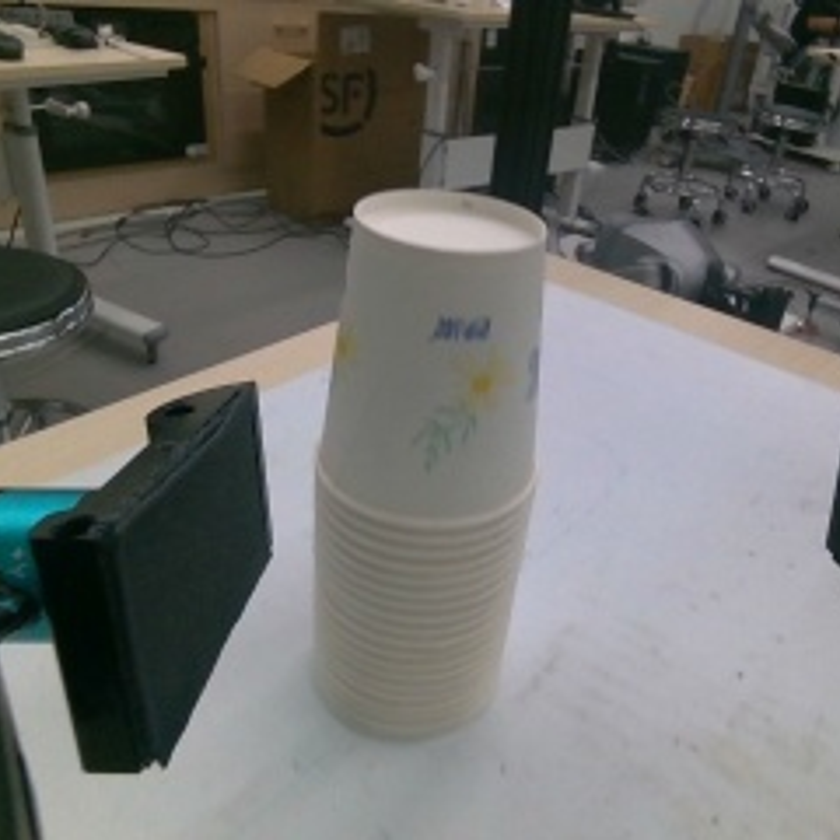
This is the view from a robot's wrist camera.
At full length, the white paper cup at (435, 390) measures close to 92 mm.
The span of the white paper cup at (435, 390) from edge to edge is 56 mm.
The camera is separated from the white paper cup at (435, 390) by 203 mm.
